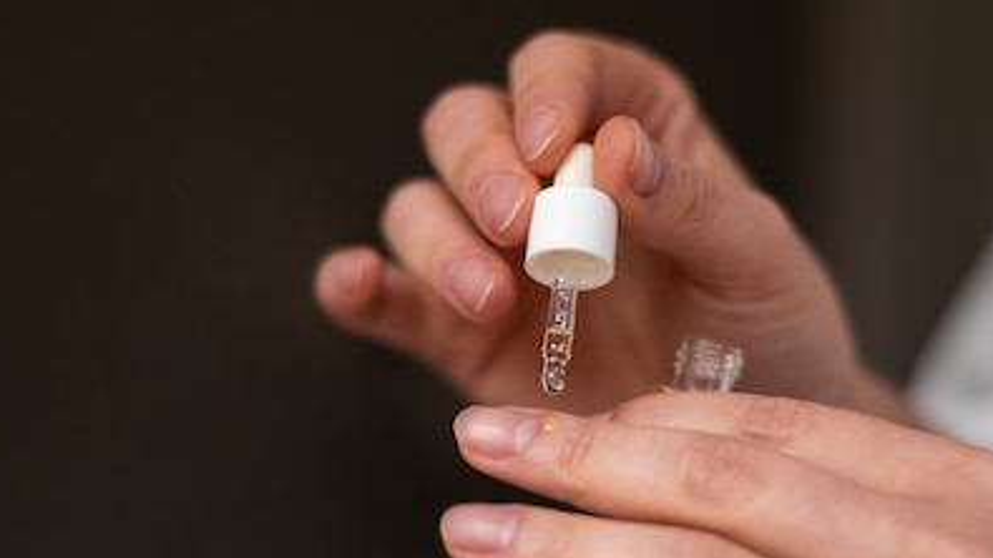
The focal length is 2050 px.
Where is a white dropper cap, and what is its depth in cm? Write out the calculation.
Pixel: (571, 227)
Opposite edges: (569, 282), (576, 144)
Apparent size = √((576 − 569)² + (282 − 144)²) = 138 px
Physical size ≈ 2.6 cm
Distance from the camera = focal length × physical size ÷ apparent size = 2050 × 2.6 ÷ 138 = 38.6 cm
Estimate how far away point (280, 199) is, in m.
0.53
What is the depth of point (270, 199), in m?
0.52
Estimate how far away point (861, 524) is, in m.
0.35
